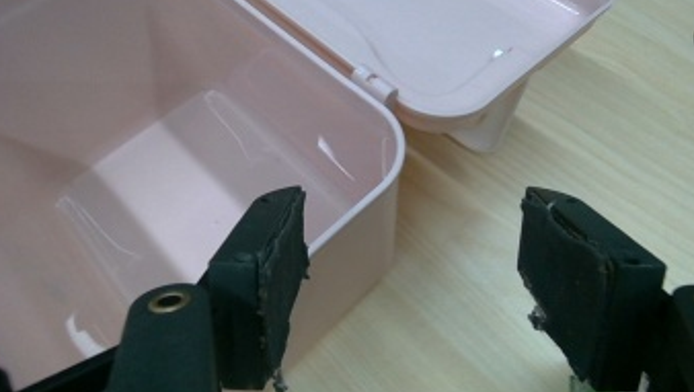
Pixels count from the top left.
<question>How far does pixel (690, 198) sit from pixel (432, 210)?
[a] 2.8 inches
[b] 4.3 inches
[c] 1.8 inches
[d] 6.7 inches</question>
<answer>d</answer>
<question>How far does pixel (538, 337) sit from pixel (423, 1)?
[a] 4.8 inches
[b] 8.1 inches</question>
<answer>b</answer>
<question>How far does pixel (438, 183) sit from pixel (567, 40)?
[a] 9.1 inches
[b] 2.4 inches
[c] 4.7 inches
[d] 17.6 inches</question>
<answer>c</answer>
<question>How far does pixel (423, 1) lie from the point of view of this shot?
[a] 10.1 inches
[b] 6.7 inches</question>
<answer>a</answer>
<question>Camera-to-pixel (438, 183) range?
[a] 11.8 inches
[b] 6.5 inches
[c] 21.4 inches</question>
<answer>a</answer>
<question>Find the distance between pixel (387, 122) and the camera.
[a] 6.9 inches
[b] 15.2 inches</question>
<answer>a</answer>
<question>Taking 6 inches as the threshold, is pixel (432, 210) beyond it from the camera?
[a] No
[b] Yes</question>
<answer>b</answer>
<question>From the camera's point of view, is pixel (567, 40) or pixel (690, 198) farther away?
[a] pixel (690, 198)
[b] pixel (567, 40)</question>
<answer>a</answer>
